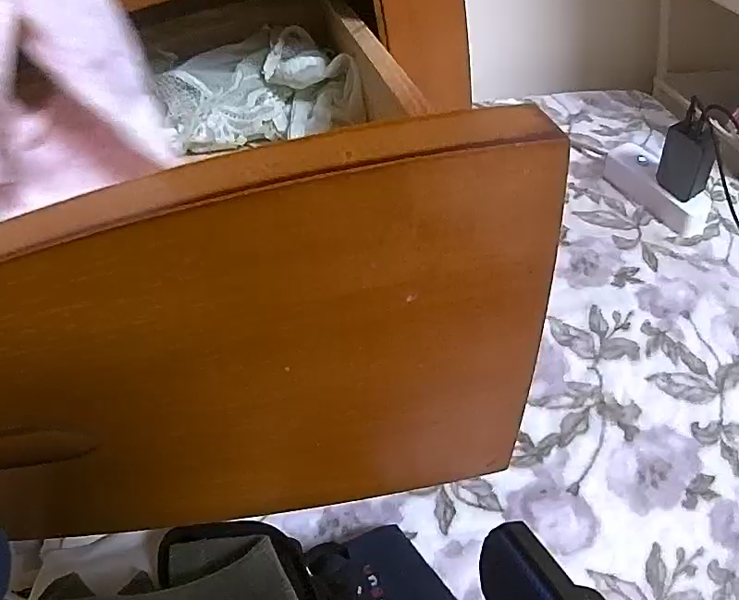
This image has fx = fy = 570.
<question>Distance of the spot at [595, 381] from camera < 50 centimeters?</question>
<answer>Yes.</answer>
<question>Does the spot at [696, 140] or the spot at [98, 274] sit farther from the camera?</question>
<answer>The spot at [696, 140].</answer>
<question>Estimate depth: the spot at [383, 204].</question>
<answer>About 12.4 centimeters.</answer>
